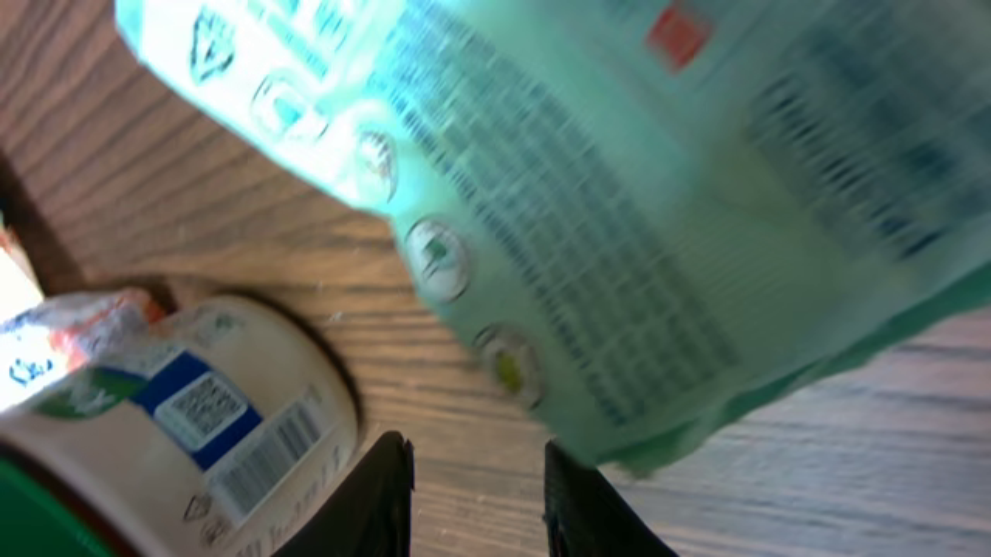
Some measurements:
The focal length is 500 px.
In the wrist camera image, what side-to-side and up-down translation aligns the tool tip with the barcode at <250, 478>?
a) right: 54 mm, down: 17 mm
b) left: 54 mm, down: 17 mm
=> b
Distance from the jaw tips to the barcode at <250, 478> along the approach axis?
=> 11 mm
